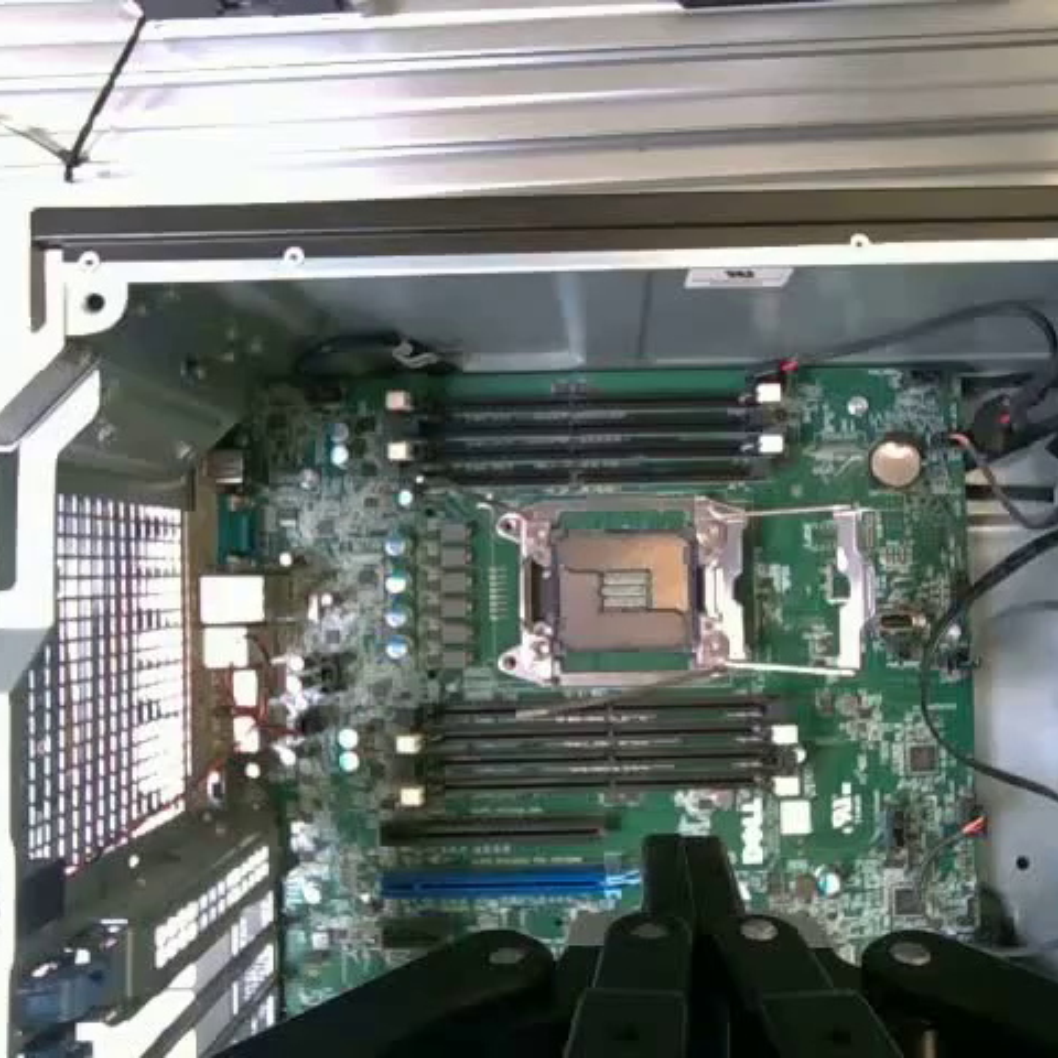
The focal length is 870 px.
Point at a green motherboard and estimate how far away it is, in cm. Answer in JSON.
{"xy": [594, 611], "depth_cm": 35.6}
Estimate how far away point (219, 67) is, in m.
0.38
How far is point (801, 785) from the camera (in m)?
0.35
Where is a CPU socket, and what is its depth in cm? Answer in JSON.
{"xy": [629, 578], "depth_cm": 35.7}
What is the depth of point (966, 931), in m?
0.35
